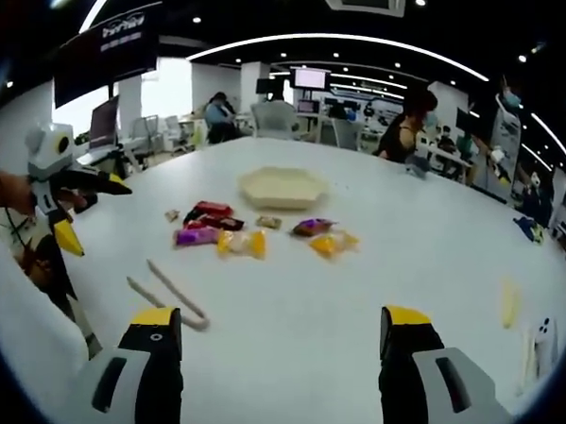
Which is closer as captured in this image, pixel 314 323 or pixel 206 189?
pixel 314 323

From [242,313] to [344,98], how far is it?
6.820 metres

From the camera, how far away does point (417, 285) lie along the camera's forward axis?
0.771 ft

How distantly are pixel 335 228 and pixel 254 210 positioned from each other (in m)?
0.166

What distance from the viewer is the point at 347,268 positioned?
0.272m

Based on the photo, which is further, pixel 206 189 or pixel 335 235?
pixel 206 189

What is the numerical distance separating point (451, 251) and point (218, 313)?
1.430 ft

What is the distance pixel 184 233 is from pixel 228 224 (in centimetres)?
7.7

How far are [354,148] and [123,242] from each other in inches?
59.96

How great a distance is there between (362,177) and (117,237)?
27.85 inches

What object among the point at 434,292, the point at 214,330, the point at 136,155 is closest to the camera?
the point at 214,330

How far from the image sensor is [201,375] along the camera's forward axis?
13.1 cm

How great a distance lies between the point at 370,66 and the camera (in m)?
4.132

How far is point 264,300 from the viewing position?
8.67 inches

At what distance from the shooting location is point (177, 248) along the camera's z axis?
0.288m

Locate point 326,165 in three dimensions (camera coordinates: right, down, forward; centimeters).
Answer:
(16.0, -17.1, 71.4)

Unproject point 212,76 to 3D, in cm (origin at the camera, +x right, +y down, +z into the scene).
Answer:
(-213.8, -416.5, 478.1)

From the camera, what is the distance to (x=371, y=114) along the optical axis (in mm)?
5227

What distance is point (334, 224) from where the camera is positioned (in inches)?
13.44

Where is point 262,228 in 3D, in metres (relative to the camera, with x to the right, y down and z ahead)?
(-0.037, 0.028, 0.352)

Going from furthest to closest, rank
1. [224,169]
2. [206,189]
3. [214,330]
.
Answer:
[224,169], [206,189], [214,330]

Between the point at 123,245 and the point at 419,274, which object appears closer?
the point at 419,274

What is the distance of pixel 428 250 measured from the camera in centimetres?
30.4
